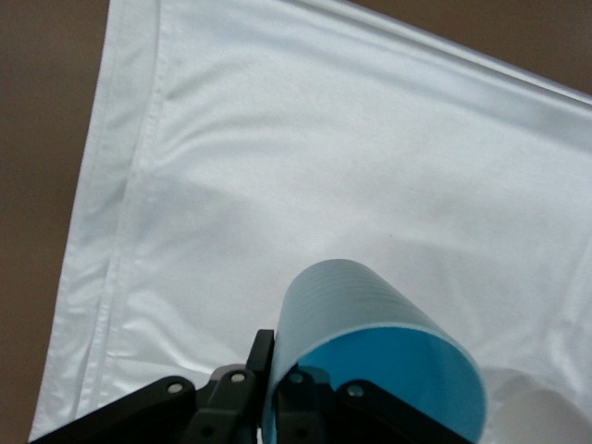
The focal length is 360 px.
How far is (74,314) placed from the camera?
1.126ft

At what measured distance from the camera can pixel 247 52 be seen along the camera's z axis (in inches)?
11.58

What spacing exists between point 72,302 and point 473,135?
40.5cm

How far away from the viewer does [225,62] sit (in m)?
0.296

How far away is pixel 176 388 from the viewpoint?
0.358 feet

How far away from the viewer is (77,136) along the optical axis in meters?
0.305

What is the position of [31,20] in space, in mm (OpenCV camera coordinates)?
(-211, -162, 282)

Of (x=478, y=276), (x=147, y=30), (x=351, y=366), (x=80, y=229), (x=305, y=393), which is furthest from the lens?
(x=478, y=276)

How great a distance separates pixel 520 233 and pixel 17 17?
1.559 feet

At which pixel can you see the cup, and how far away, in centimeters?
[370, 343], 19.6 centimeters

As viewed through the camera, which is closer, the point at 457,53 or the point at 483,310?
the point at 457,53

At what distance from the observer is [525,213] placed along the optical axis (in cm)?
34.3

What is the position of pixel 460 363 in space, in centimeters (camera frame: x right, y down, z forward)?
(6.1, 5.2, 13.5)

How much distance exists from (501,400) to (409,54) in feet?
1.208

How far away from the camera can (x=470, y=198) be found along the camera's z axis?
337 millimetres

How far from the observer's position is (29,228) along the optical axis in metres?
0.321

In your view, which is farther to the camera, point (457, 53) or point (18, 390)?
point (18, 390)

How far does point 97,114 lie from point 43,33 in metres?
0.070

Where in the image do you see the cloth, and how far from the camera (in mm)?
(324, 148), 318 mm
